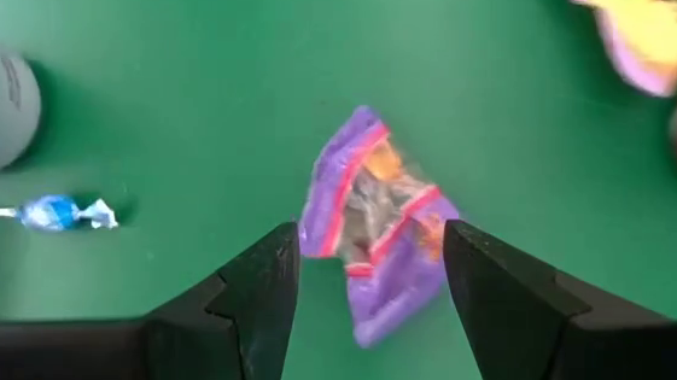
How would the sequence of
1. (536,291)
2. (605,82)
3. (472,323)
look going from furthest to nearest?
(605,82)
(472,323)
(536,291)

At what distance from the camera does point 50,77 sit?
19.4 centimetres

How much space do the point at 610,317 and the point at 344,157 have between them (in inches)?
4.74

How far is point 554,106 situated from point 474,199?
54mm

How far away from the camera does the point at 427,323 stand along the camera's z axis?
17.5 centimetres

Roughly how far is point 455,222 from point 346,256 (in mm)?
68

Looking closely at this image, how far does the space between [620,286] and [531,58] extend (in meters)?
0.106

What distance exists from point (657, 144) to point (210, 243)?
204 millimetres

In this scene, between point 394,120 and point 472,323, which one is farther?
point 394,120

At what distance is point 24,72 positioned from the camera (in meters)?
0.178

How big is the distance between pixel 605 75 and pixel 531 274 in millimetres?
144

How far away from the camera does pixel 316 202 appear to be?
6.42 inches

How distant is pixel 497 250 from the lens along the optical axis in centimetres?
8.5

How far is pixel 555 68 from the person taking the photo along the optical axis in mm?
174

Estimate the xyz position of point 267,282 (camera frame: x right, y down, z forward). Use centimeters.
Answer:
(-1.3, 1.7, 7.4)

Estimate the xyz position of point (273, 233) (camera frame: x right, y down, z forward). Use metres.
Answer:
(-0.016, 0.011, 0.098)

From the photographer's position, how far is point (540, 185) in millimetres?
173

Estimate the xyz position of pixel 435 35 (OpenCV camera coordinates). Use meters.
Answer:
(0.044, -0.071, 0.178)

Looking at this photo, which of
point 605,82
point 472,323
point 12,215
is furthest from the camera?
point 12,215

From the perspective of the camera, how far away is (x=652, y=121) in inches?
6.68

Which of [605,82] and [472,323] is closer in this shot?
[472,323]

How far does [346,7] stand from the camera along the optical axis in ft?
0.598

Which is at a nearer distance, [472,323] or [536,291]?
[536,291]
